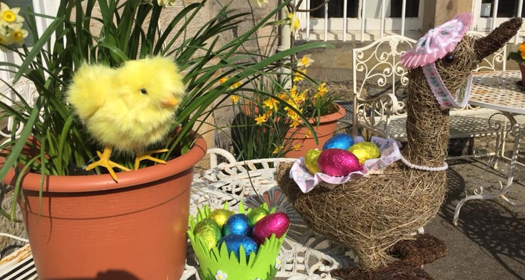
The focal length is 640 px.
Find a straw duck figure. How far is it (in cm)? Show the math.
Location: (424, 151)
Edge pixels: (350, 277), (512, 19)
Size in the image = √((512 − 350)² + (277 − 19)²) = 305 px
Physical size ≈ 46.4 cm
Depth = focal length × physical size / size in the image = 640 × 46.4 / 305 = 97.4 cm
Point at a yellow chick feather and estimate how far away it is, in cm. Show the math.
Location: (128, 102)
Edge pixels: (73, 108), (183, 93)
Size in the image = √((183 − 73)² + (108 − 93)²) = 111 px
Physical size ≈ 14.1 cm
Depth = focal length × physical size / size in the image = 640 × 14.1 / 111 = 81.3 cm
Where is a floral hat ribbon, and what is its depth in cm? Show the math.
Location: (438, 51)
Edge pixels: (441, 107), (442, 24)
Size in the image = √((442 − 441)² + (107 − 24)²) = 83 px
Physical size ≈ 12.4 cm
Depth = focal length × physical size / size in the image = 640 × 12.4 / 83 = 95.6 cm
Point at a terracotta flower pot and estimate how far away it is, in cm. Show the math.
Location: (320, 131)
Edge pixels: (285, 156), (344, 111)
Size in the image = √((344 − 285)² + (156 − 111)²) = 74 px
Physical size ≈ 22.8 cm
Depth = focal length × physical size / size in the image = 640 × 22.8 / 74 = 197.2 cm
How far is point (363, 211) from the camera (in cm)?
96.8
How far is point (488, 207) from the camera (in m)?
1.965
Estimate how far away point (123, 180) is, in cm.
83.2
